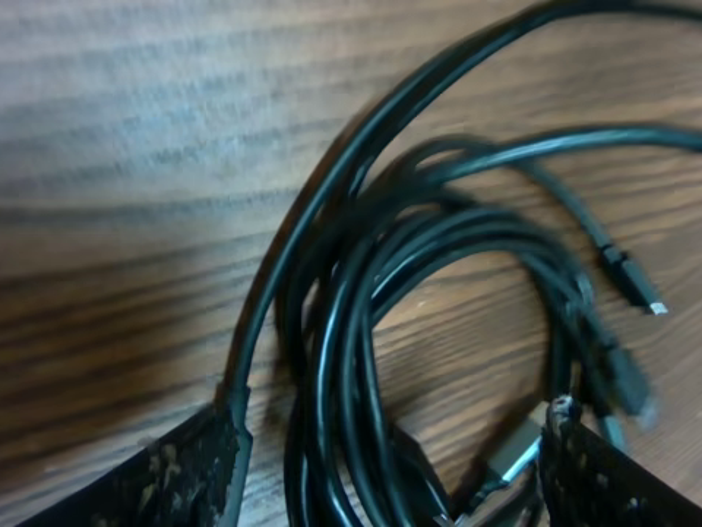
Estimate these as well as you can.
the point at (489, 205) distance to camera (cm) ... 14.0
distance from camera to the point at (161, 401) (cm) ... 11.1
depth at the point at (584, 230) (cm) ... 16.2
